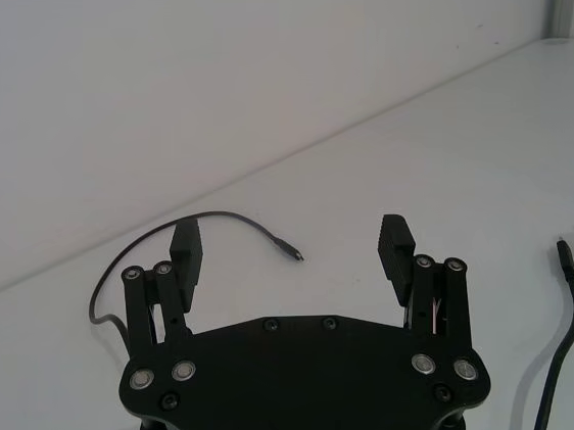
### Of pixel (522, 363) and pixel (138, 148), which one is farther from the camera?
pixel (138, 148)

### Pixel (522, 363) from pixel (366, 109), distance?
approx. 0.467 m

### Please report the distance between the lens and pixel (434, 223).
approx. 0.404 m

